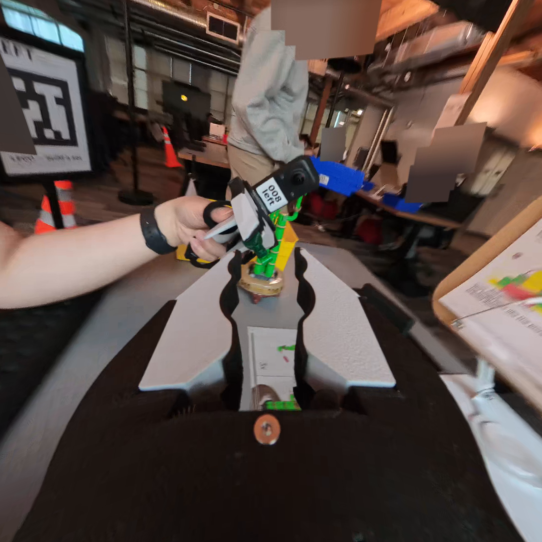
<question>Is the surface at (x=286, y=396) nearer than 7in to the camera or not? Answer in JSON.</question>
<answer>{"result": false}</answer>
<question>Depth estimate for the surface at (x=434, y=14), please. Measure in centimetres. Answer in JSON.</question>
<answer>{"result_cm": 397.9}</answer>
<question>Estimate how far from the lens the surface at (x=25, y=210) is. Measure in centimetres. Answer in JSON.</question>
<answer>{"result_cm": 193.7}</answer>
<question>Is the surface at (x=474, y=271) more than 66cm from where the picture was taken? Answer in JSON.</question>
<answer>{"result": false}</answer>
